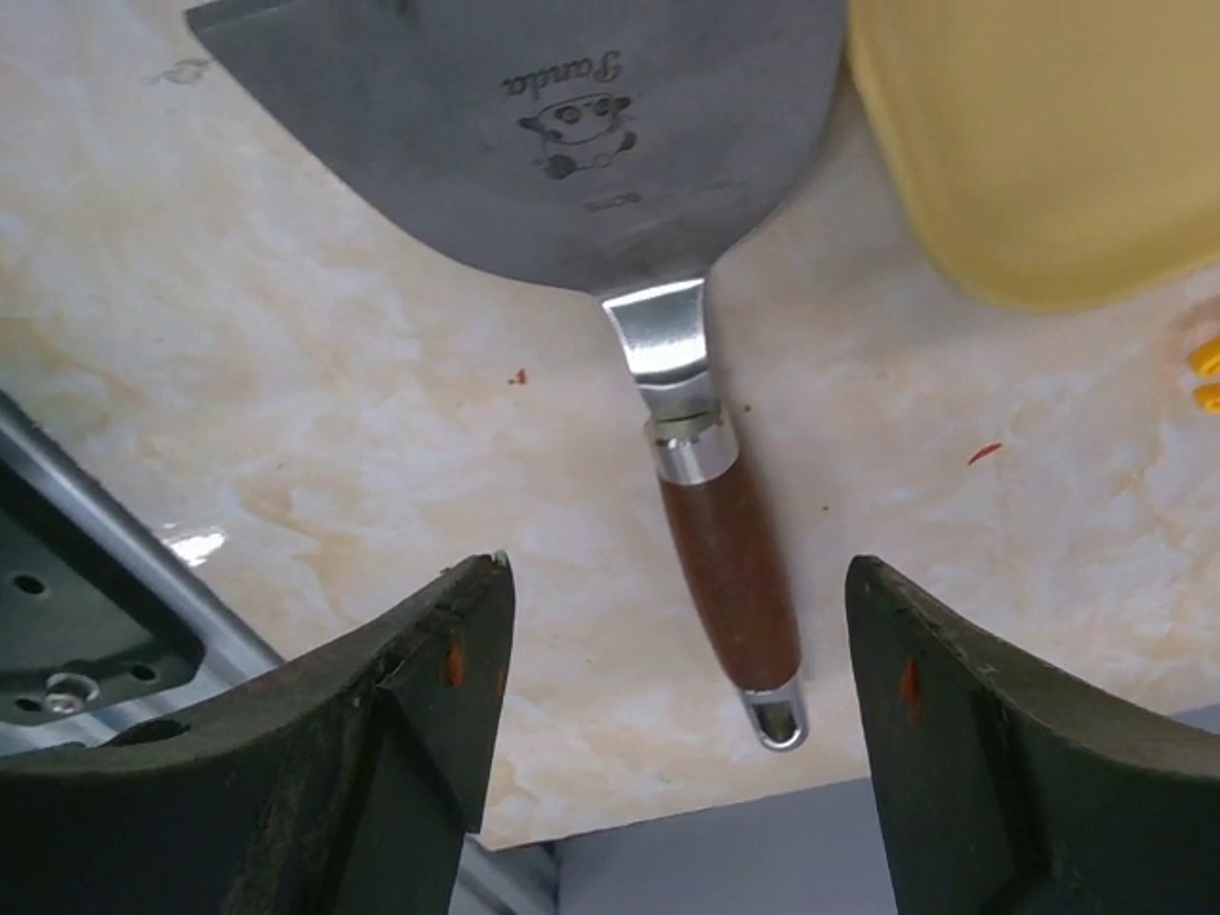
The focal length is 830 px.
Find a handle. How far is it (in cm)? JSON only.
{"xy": [713, 500], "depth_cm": 18.8}
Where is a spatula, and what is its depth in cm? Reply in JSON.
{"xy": [572, 138], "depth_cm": 13.6}
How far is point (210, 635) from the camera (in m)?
0.239
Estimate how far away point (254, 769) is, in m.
0.064
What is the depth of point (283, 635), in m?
0.243
